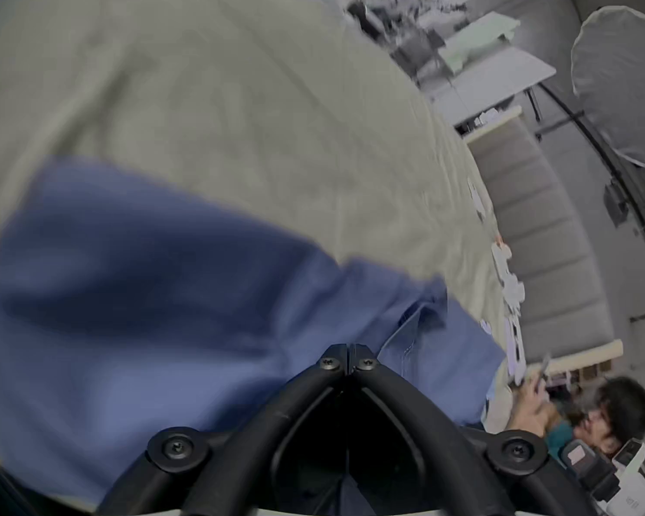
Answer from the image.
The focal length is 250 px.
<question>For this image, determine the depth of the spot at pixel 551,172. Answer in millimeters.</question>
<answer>647 mm</answer>
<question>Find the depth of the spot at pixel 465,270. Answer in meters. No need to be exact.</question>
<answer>0.39 m</answer>
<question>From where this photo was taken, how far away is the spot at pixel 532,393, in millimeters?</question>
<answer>446 mm</answer>
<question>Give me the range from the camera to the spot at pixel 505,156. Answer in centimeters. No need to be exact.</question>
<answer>83 cm</answer>
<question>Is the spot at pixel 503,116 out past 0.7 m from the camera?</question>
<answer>yep</answer>
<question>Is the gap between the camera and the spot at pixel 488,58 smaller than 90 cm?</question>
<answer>nope</answer>
